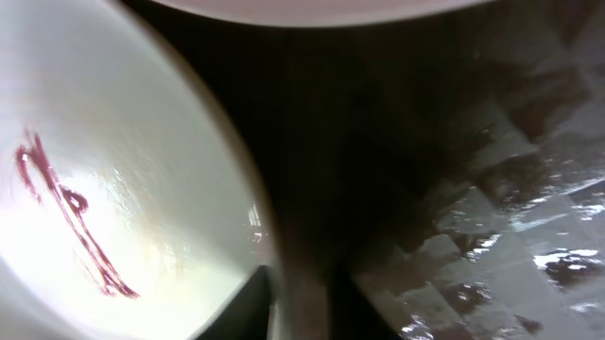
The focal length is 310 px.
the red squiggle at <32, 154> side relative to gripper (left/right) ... left
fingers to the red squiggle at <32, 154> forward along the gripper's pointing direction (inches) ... 1.2
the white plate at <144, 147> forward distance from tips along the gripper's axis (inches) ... 0.6
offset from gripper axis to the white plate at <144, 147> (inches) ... 1.9 to the left; 1.5 up
